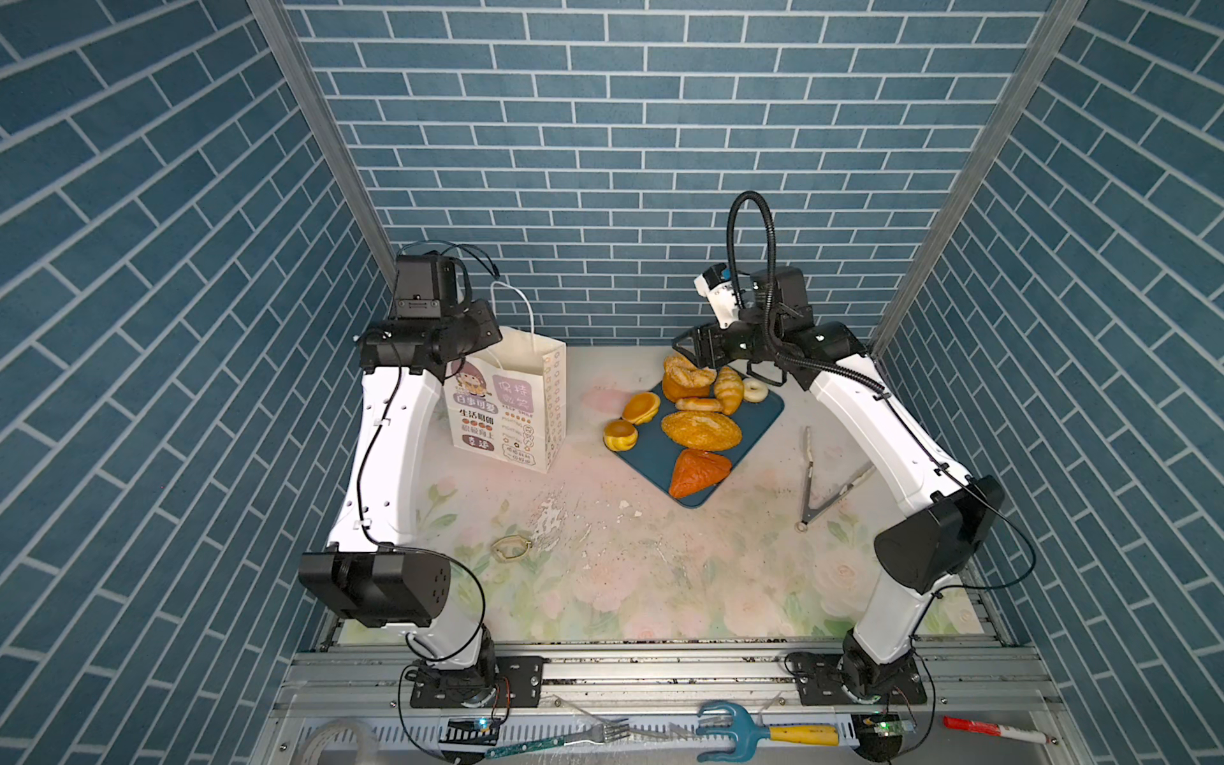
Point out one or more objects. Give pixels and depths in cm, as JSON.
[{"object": "large oval seeded bread", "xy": [682, 429], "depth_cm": 101.9}]
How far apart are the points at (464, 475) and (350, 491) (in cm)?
58.2
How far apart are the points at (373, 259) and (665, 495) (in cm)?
82.2
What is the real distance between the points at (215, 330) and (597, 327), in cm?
77.8
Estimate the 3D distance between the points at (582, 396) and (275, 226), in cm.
67.2
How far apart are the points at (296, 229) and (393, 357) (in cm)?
52.6
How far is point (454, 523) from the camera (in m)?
0.936
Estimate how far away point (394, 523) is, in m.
0.430
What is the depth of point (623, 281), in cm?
112.6
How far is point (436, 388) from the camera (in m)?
0.501
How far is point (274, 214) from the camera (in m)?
0.744
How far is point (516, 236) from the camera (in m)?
1.037
